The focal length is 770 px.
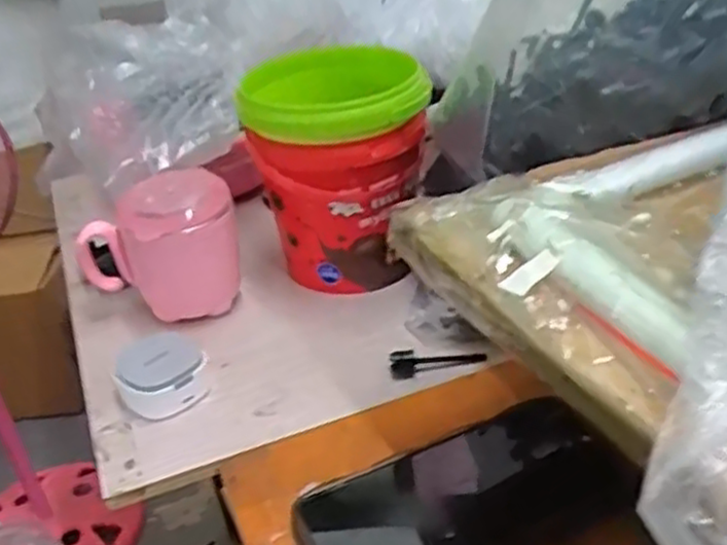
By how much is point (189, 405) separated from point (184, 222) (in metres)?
0.12

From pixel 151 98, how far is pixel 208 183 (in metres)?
0.20

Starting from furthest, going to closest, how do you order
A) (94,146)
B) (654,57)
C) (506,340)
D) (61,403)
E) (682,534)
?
1. (61,403)
2. (94,146)
3. (654,57)
4. (506,340)
5. (682,534)

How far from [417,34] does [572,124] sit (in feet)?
0.84

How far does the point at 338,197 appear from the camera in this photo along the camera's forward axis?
0.53 meters

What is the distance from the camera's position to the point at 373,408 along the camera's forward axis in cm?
47.8

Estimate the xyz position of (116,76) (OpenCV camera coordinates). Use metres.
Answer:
(-0.214, -0.170, 0.667)

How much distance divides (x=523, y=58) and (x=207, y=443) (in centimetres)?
32.5

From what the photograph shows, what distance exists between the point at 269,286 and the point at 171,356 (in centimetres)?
13.1

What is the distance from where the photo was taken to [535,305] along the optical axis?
299 millimetres

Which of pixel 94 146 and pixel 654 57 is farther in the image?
pixel 94 146

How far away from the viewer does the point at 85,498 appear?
133.5 centimetres

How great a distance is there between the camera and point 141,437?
0.47m

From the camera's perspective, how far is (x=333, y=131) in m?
0.51

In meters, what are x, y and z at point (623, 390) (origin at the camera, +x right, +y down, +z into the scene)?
(0.087, 0.039, 0.254)

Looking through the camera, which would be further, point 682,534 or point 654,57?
point 654,57

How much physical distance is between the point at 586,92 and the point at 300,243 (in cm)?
22.8

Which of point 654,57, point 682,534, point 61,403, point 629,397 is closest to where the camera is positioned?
point 682,534

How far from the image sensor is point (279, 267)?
61.7 cm

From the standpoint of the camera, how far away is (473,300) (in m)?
0.32

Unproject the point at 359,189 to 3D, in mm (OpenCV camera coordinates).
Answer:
(-3, -57, 527)

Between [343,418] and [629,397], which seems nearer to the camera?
[629,397]

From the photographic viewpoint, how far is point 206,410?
0.49 m
